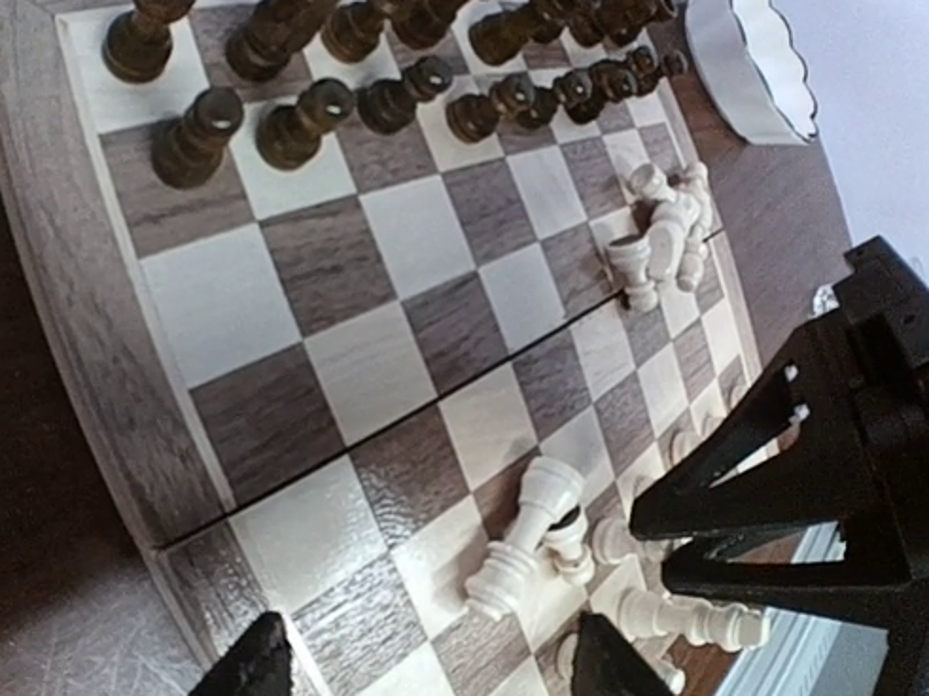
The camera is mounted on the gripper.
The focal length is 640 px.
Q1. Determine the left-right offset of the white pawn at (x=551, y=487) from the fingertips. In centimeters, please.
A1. right 3.3 cm

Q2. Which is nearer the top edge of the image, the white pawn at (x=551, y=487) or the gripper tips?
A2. the white pawn at (x=551, y=487)

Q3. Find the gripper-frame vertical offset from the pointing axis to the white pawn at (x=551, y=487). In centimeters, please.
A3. down 2.9 cm

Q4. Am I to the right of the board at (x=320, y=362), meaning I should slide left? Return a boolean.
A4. true

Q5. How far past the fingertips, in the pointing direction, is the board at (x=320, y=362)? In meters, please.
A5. 0.069 m

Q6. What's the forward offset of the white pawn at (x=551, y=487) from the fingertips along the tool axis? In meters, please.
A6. 0.075 m

